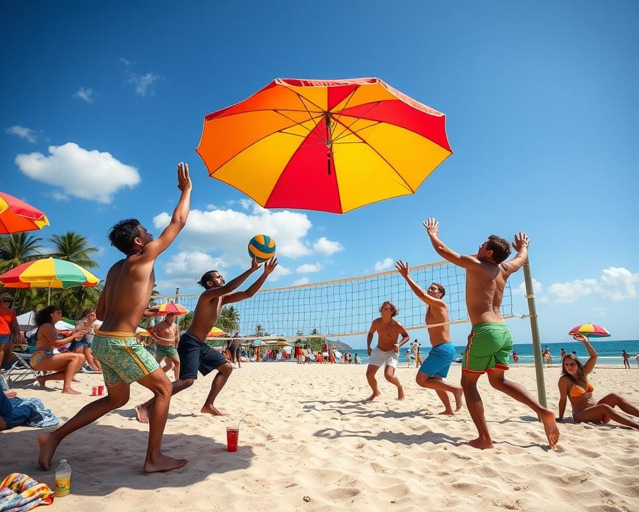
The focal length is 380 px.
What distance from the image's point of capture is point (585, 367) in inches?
173

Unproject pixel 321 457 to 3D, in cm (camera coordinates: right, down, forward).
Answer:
(1, 155, 295)

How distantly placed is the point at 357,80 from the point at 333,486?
2993 mm

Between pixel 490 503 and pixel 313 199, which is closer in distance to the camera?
pixel 490 503

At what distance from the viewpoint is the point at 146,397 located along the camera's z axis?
6105 mm

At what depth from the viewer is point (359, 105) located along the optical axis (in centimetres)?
361

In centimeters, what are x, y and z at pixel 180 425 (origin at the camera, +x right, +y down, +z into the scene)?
(-148, 179, 406)

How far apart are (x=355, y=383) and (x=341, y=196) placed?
554cm

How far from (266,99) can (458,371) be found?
1933 centimetres

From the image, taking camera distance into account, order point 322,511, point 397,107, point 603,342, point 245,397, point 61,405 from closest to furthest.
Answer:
point 322,511
point 397,107
point 61,405
point 245,397
point 603,342

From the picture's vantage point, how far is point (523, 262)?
12.4ft

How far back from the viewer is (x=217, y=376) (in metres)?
4.54

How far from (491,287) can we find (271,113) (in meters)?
2.68

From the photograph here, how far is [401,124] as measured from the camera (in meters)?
3.85

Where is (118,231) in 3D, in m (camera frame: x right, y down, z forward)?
(-1.45, -0.17, 2.76)

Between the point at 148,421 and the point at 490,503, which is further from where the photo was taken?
the point at 148,421

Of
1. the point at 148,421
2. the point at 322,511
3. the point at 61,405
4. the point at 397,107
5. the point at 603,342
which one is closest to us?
the point at 322,511

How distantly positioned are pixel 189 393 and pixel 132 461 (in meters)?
3.81

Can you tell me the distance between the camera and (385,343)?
18.8ft

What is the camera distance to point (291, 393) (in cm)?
670

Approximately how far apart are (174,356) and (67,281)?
2.58m

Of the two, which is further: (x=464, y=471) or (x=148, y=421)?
(x=148, y=421)

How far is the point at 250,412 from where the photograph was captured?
15.6ft
